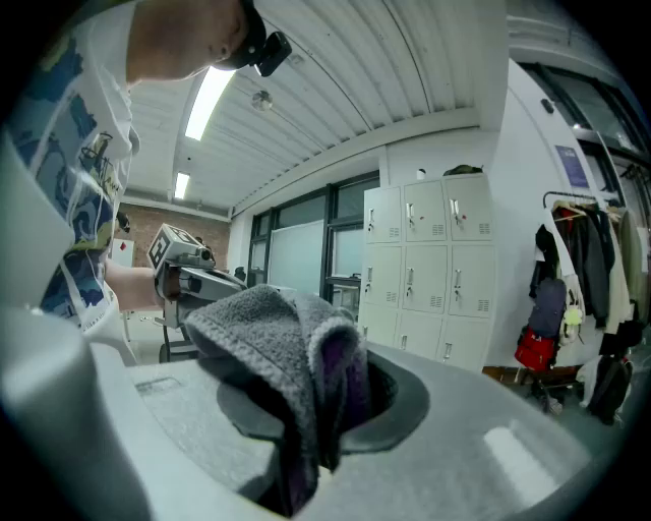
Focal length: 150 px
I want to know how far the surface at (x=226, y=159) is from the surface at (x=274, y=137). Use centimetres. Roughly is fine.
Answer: ~105 cm.
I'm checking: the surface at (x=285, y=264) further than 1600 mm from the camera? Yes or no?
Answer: Yes.
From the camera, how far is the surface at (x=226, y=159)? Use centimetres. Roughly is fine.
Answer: ~209 cm.
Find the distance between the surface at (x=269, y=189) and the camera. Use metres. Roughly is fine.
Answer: ~2.99 m.
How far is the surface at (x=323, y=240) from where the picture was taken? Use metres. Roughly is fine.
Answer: ~2.31 m.
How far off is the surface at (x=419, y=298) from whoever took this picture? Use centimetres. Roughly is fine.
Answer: ~86 cm.
